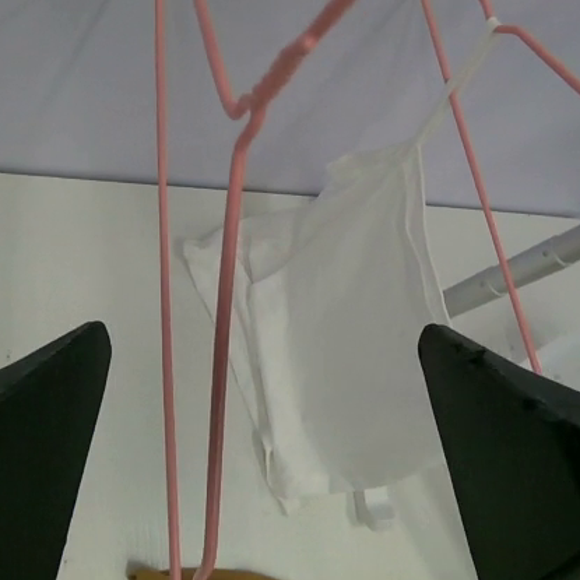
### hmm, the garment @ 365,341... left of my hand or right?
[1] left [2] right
[2]

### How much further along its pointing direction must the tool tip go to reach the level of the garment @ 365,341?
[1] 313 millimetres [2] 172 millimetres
[2]

